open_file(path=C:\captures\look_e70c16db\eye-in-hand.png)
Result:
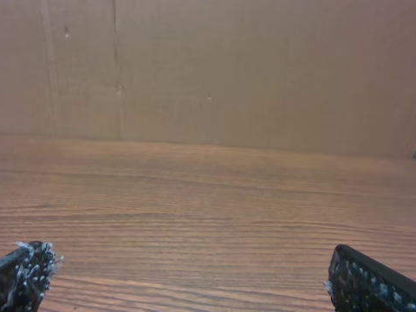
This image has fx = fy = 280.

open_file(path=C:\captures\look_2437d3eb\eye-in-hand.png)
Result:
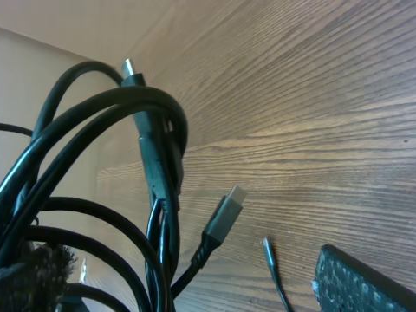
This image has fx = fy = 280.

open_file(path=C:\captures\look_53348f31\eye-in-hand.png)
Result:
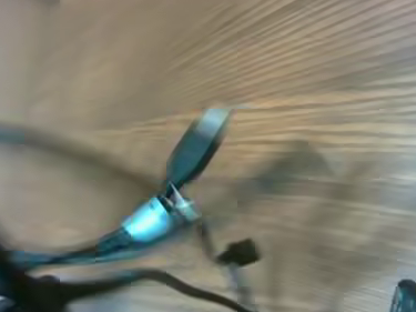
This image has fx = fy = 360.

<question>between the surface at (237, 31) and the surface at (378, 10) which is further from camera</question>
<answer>the surface at (237, 31)</answer>
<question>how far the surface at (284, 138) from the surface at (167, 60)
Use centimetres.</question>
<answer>24.4 cm</answer>
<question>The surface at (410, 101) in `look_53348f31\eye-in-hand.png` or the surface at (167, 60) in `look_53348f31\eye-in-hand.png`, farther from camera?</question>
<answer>the surface at (167, 60) in `look_53348f31\eye-in-hand.png`</answer>
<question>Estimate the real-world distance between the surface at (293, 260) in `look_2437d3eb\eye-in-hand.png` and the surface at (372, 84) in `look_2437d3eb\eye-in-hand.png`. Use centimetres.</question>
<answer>18.2 cm</answer>
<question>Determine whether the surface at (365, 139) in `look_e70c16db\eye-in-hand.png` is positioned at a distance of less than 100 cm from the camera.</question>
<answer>yes</answer>
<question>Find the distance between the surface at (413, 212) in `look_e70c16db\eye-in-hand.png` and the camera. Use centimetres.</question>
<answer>45.7 cm</answer>
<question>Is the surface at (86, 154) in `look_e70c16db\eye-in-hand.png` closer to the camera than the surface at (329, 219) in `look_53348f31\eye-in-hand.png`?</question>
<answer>no</answer>
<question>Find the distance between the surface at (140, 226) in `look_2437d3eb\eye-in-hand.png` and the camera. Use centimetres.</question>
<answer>60.6 cm</answer>
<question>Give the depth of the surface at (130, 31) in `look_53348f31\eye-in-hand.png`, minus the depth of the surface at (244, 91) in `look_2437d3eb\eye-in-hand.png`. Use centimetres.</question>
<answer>19.9 cm</answer>
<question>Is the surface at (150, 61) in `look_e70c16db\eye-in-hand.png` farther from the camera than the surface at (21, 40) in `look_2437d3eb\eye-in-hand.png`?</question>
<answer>no</answer>
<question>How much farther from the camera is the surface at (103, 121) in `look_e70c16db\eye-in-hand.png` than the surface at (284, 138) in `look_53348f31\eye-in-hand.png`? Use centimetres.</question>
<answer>31.2 cm</answer>
